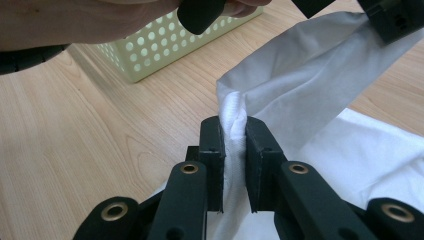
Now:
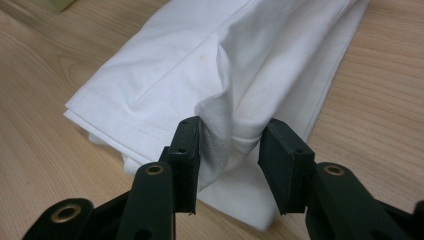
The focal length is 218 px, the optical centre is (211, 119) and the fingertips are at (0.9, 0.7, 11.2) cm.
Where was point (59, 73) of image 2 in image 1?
[126, 157]
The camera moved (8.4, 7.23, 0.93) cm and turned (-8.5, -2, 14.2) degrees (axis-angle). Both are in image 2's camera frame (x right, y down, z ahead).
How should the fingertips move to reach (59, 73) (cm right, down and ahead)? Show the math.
Match in image 1: (126, 157)
Lens distortion: small
Without the rotation = (126, 157) rotated by (8.5, 2, -14.2) degrees = (144, 142)
Shift in x = 144 − 59 = 85 px
Pixels from centre = 144 − 211 = -67 px
Depth = (focal length × move right − pixels from centre × move ahead) ÷ shift = (218 × 8.4 − (-67) × 0.93) ÷ 85 = (1831.2 − (-62.31)) ÷ 85 = 1893.51 ÷ 85 = 22.3 cm
Right of the camera ≈ -15.8 cm
Down from the camera ≈ -4.8 cm
From the fingertips = (right, down, depth) − fingertips = (-15.8, -4.8, 22.3) − (0.9, 0.7, 11.2) = (-16.7, -5.5, 11.1) cm
Between the fingers? no
